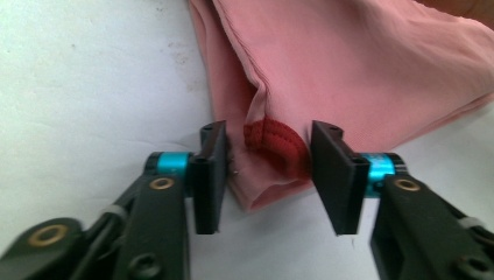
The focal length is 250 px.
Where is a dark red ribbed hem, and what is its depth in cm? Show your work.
Pixel: (276, 145)
Edge pixels: (248, 123), (310, 171)
Size in the image = √((310 − 248)² + (171 − 123)²) = 78 px
Actual size ≈ 3.0 cm
Depth = focal length × actual size / size in the image = 250 × 3.0 / 78 = 9.6 cm
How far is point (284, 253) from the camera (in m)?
0.104
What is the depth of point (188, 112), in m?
0.116
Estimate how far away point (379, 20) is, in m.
0.166
